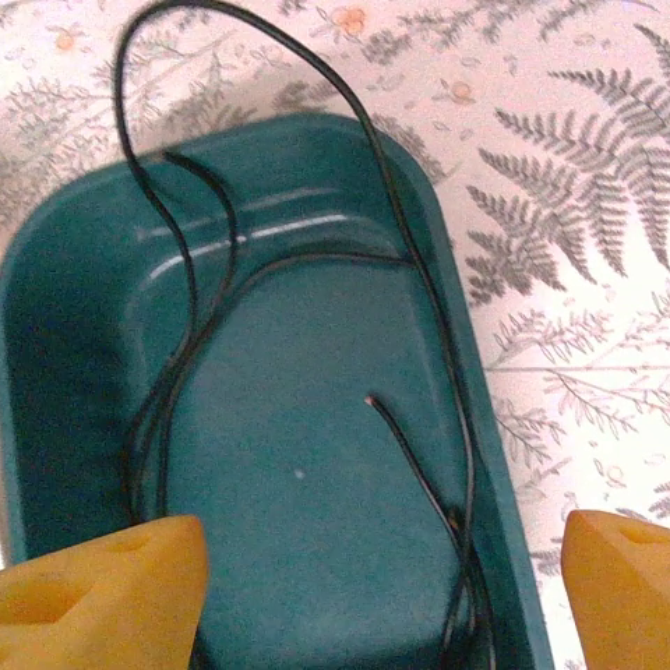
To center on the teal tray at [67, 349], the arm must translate left.
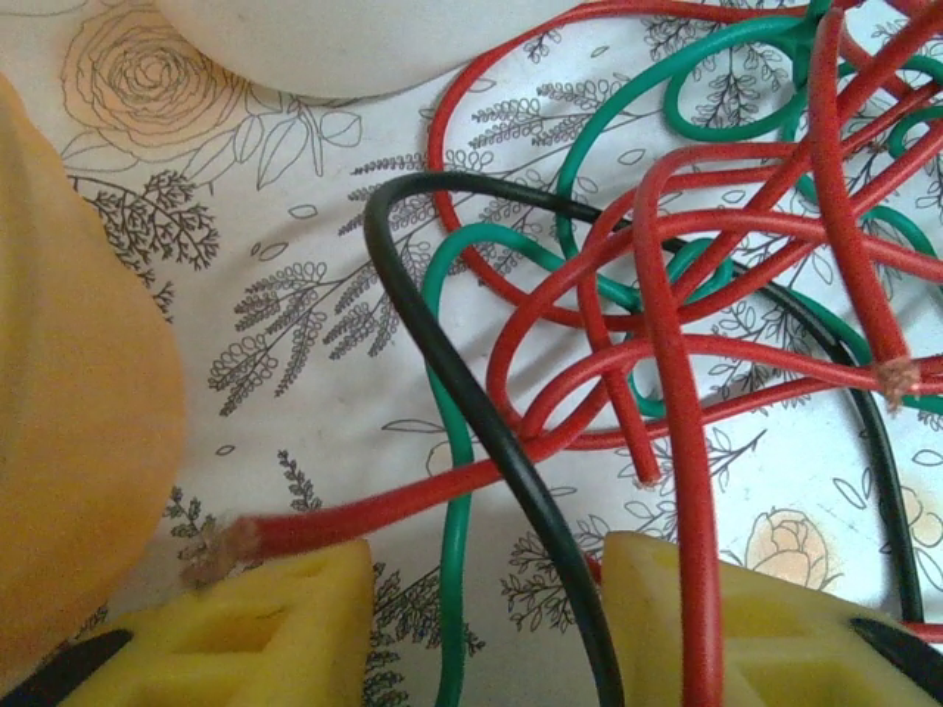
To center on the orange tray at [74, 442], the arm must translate left.
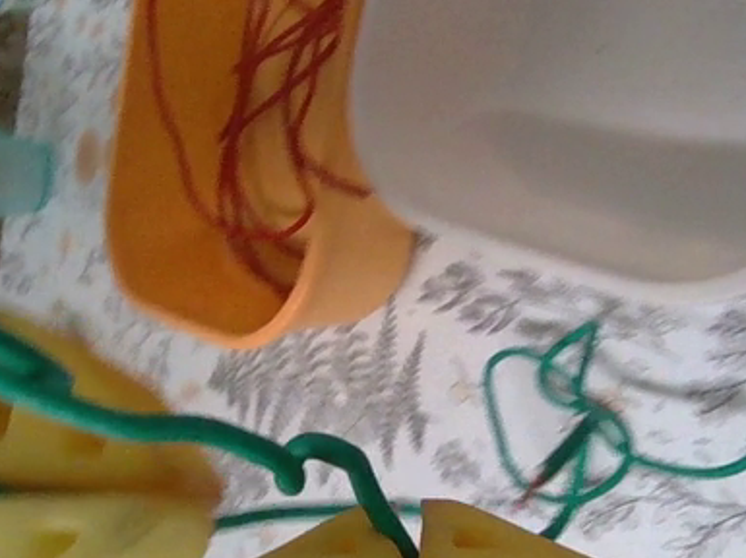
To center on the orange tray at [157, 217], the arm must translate left.
